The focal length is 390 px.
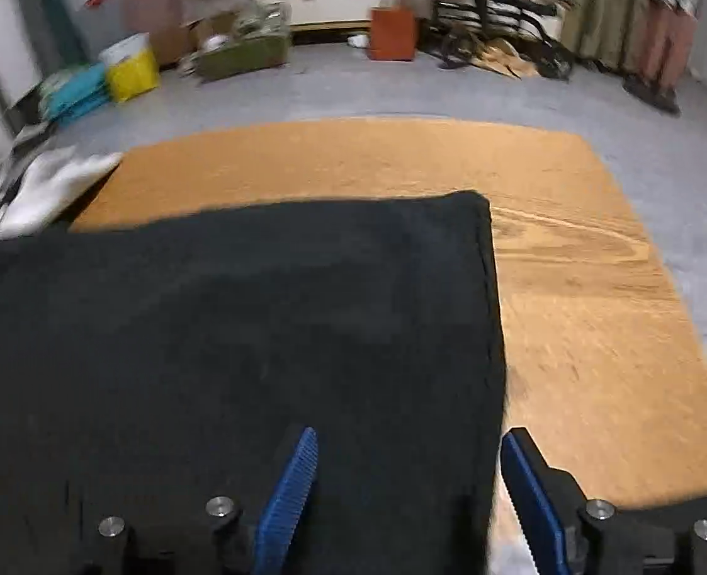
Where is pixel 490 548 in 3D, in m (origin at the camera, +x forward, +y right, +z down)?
(0.140, 0.060, 0.119)

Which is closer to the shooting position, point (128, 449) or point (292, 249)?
point (128, 449)

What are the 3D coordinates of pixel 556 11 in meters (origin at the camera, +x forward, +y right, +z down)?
(1.275, 0.865, -1.331)

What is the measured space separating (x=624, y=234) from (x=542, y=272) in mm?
103

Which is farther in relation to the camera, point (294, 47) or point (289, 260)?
point (294, 47)

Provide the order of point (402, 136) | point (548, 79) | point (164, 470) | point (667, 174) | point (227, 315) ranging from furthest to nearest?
point (548, 79) → point (667, 174) → point (402, 136) → point (227, 315) → point (164, 470)

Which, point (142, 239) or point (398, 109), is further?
point (398, 109)

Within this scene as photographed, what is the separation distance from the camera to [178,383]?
20.2 cm

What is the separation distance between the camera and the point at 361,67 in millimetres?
1568

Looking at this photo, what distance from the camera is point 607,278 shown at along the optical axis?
0.235 m

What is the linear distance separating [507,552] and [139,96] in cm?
245.2

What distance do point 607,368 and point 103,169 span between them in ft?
1.691

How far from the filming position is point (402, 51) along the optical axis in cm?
155.7

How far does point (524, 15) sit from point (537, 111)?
2.092ft

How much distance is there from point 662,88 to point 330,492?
8.342 ft

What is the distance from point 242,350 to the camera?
21.3 cm

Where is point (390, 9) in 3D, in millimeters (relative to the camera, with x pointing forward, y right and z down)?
(1428, 118, -1277)

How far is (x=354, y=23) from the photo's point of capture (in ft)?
5.524

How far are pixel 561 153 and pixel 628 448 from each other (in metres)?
0.296

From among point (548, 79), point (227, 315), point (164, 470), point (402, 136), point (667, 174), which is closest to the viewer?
point (164, 470)

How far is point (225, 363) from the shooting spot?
20.9cm

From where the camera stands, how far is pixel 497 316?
21.3 cm

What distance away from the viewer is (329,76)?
151.9 centimetres
